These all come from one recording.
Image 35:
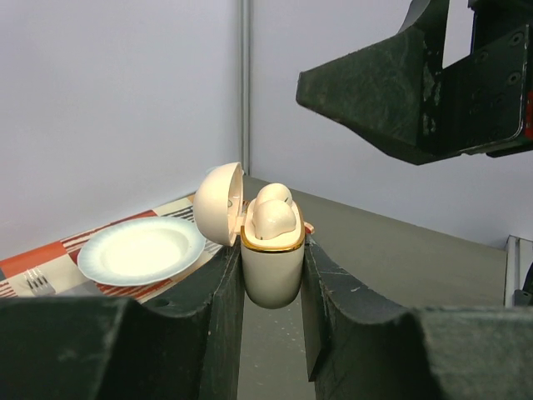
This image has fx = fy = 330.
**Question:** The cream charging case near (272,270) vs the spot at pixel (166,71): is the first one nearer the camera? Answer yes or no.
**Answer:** Yes.

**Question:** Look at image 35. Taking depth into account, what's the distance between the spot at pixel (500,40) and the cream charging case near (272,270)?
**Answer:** ~14.3 centimetres.

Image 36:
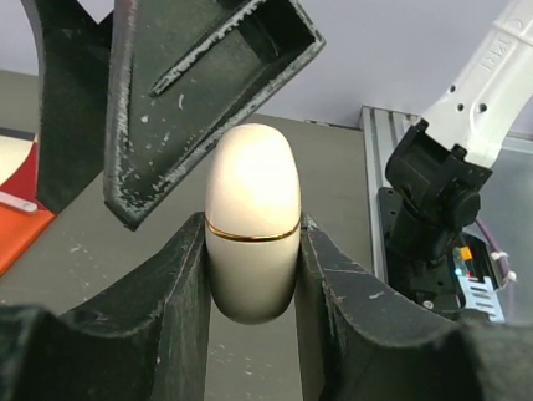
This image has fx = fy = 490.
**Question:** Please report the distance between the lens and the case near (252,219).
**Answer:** ~10.6 centimetres.

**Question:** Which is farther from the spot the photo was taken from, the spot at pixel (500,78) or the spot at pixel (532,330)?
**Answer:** The spot at pixel (500,78).

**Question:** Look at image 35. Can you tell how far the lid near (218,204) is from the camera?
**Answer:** ~10.3 centimetres.

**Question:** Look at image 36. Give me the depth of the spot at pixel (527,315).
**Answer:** ~51.4 centimetres.

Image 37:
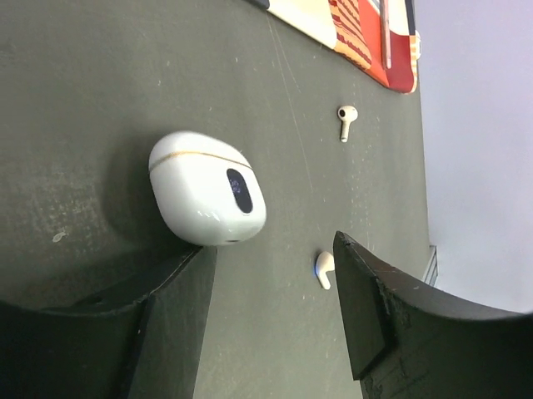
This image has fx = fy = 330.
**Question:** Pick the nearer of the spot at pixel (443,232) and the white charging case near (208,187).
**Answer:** The white charging case near (208,187).

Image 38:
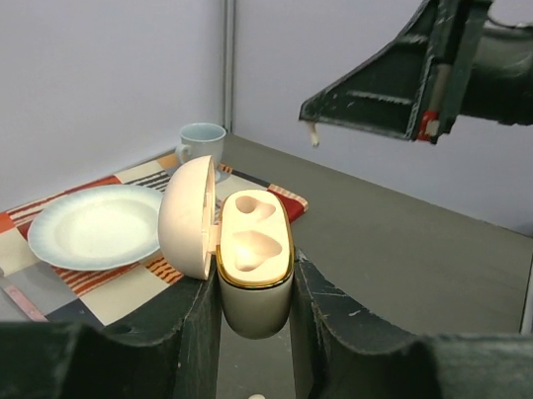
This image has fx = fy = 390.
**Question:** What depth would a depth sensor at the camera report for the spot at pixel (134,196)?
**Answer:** ~62.5 centimetres.

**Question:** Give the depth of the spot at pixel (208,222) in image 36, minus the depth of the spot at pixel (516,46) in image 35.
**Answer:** -2.2 centimetres.

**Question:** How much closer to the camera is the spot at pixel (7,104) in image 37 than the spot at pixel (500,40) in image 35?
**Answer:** 5.3 centimetres.

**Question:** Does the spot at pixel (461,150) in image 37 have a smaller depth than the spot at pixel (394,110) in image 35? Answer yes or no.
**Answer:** No.

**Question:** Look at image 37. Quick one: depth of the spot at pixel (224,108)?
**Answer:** ~16.5 centimetres.

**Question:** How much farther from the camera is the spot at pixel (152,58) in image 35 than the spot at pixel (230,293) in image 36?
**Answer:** 59.1 centimetres.

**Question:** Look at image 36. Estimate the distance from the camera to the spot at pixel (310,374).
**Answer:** ~10.2 centimetres.

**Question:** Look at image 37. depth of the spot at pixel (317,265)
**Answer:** ~24.5 centimetres.

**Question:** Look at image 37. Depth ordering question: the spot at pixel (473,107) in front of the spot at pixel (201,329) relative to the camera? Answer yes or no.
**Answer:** No.

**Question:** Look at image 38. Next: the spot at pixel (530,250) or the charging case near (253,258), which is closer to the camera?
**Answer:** The charging case near (253,258).

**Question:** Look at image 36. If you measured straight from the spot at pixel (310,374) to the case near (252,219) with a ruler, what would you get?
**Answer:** ~3.4 centimetres.

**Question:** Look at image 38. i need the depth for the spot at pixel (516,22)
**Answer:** ~61.2 centimetres.

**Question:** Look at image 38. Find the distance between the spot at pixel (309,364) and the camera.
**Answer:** ~8.3 centimetres.

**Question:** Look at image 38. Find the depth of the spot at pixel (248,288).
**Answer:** ~10.4 centimetres.

